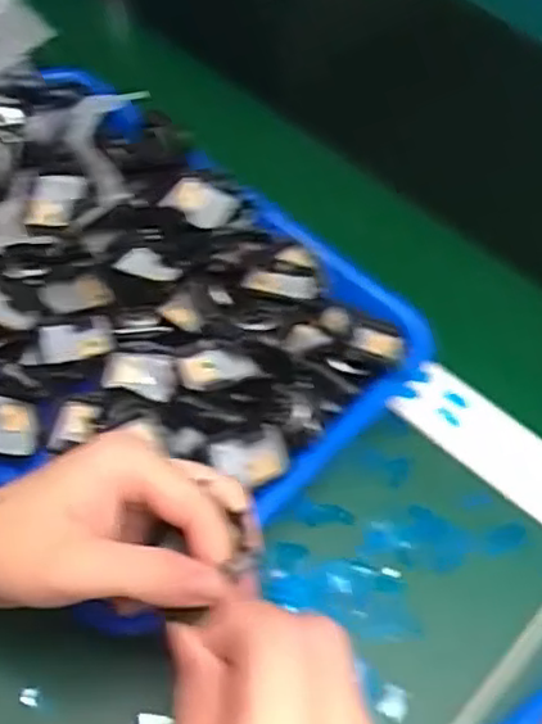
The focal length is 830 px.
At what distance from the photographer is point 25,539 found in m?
0.303

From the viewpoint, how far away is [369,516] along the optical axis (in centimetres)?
44.2

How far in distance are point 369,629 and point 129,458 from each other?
0.531 ft

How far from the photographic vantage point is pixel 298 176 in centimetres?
74.5

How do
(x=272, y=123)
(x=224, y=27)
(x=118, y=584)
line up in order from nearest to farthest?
1. (x=118, y=584)
2. (x=272, y=123)
3. (x=224, y=27)

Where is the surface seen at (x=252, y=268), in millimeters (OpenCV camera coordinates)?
(-11, -54, 490)

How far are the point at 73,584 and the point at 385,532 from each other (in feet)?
0.638

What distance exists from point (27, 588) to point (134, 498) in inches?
2.11

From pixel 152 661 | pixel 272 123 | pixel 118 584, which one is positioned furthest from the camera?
pixel 272 123

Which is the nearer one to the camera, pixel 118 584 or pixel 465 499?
pixel 118 584

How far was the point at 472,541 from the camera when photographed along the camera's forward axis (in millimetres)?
444

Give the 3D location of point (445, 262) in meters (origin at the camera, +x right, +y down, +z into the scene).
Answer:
(0.138, -0.078, 0.680)

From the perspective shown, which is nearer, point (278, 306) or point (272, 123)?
point (278, 306)

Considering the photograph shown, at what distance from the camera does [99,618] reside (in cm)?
37.8

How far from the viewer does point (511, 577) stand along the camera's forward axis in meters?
0.432

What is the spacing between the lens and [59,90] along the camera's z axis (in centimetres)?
54.6

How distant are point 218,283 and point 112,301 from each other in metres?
0.064

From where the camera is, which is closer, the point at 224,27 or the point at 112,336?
the point at 112,336

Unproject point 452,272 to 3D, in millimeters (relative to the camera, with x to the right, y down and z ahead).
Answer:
(143, -70, 677)

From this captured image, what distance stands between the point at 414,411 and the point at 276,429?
91 millimetres

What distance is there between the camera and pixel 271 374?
448 mm

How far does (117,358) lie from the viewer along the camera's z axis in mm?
475

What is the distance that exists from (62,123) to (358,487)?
11.45 inches
